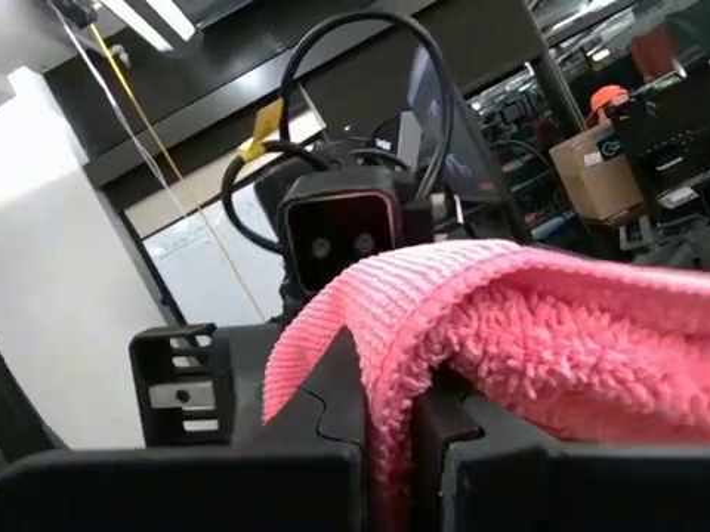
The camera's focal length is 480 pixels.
Pixel (404,495) — depth? (Unit: cm) Answer in JSON. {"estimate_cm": 7.3}
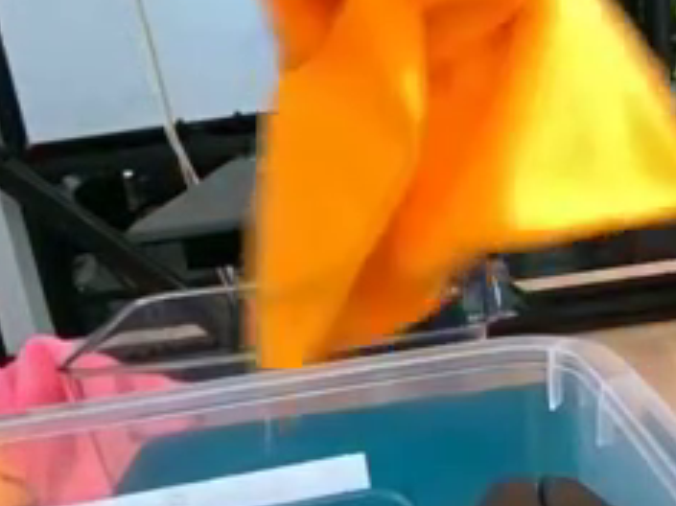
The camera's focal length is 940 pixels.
Pixel (533,487) — depth? (Unit: cm) Answer in JSON. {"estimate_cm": 9.8}
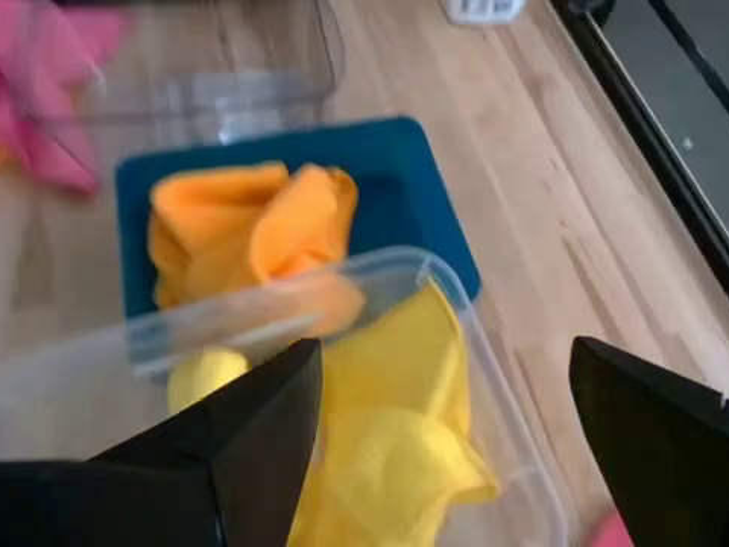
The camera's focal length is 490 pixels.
Pixel (111,289) — depth? (Unit: cm) Answer in JSON. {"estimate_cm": 43.0}
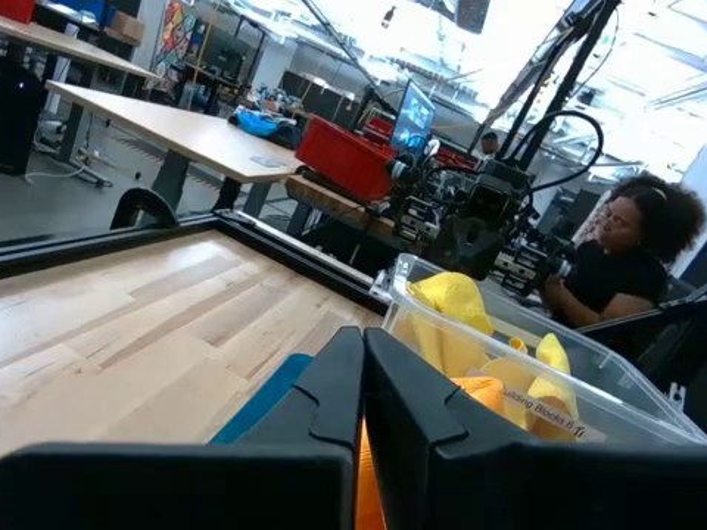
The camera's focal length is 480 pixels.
Pixel (100,324) — depth? (Unit: cm) Answer in JSON. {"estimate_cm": 41.6}
